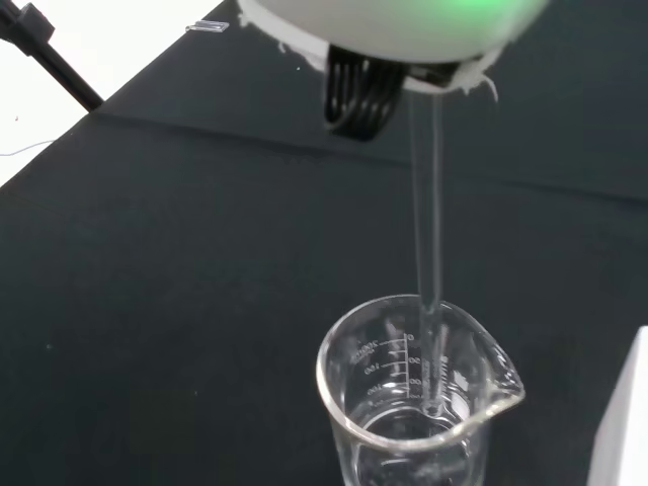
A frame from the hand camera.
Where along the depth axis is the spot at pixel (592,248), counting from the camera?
38.7 cm.
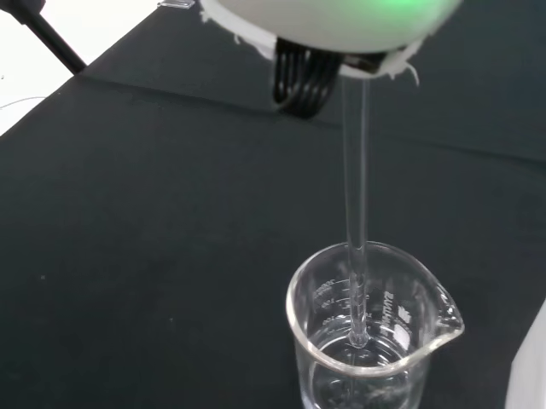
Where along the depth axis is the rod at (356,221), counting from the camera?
38.4 cm.
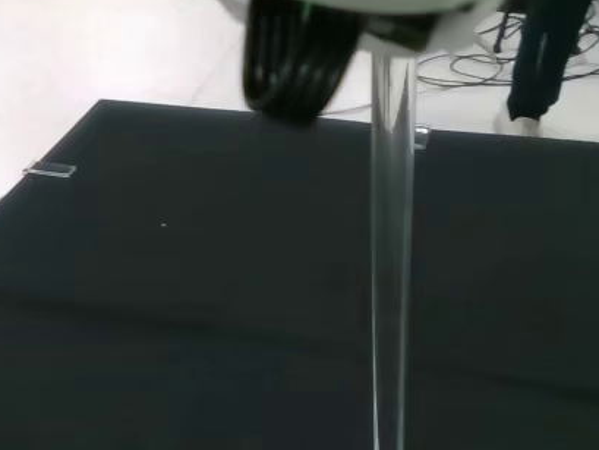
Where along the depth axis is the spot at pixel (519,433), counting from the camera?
55.4 cm.
